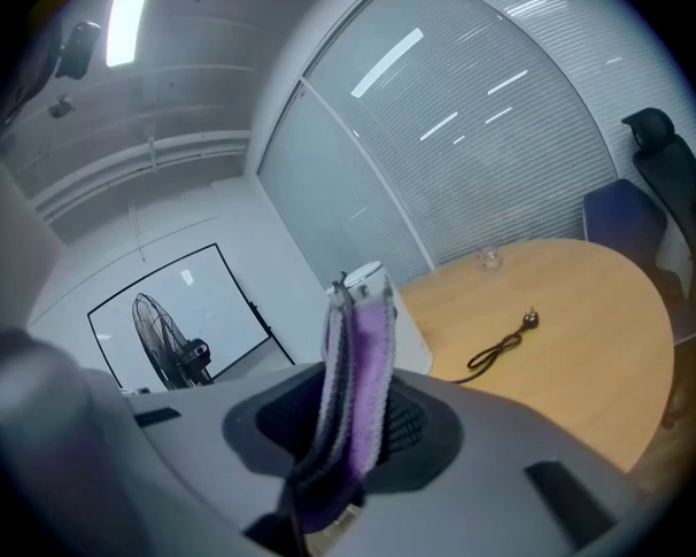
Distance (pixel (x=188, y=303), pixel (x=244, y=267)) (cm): 62.5
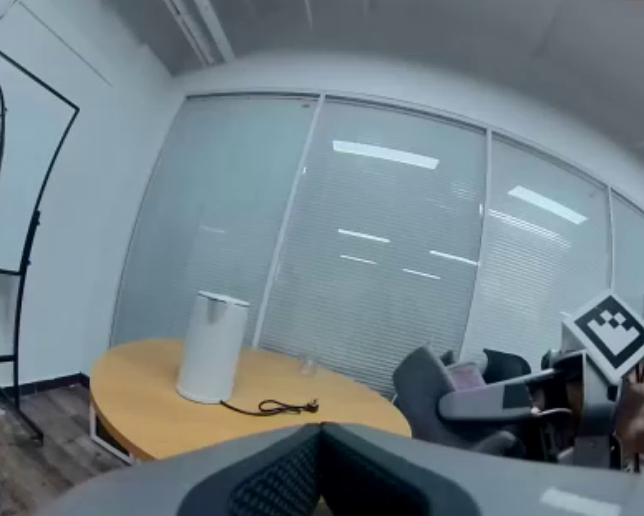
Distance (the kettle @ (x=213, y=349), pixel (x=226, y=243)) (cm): 102.2
